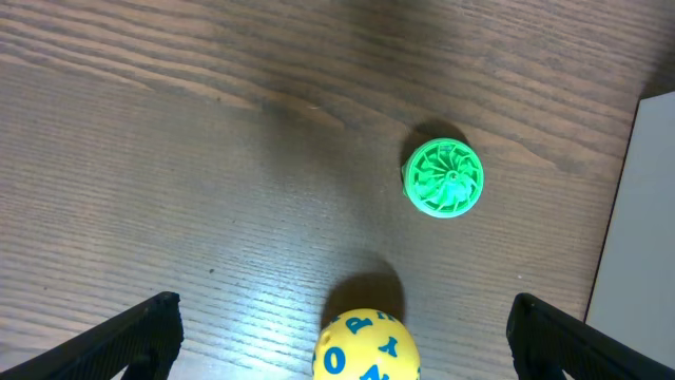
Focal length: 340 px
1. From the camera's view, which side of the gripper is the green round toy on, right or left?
Right.
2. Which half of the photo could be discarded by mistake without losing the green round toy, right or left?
Left.
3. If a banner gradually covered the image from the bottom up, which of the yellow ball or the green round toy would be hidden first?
The yellow ball.
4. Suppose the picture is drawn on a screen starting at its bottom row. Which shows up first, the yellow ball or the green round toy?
The yellow ball.
